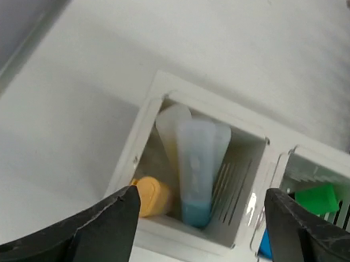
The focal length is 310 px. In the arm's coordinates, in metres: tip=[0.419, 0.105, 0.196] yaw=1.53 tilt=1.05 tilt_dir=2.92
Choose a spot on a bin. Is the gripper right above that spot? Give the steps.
Bin: pixel (202, 243)
Spot straight below the gripper: (173, 197)
Gap right in the picture: about 0.014 m
Gap up in the picture: about -0.028 m
Picture right, in the arm's axes = (cos(yaw), sin(yaw)) = (cos(1.53), sin(1.53)) = (0.041, 0.999)
Picture up, in the arm's axes = (-sin(yaw), cos(yaw)) = (-0.999, 0.041)
Move = gap right * picture right + gap up * picture up = 0.014 * (0.041, 0.999) + (-0.028) * (-0.999, 0.041) = (0.029, 0.013) m
Target = tip + move = (0.419, 0.105) + (0.029, 0.013) = (0.448, 0.118) m
Distance to move = sqrt(0.029^2 + 0.013^2) = 0.032 m
Lined up (within 0.02 m)? 0.032 >= 0.02, so no
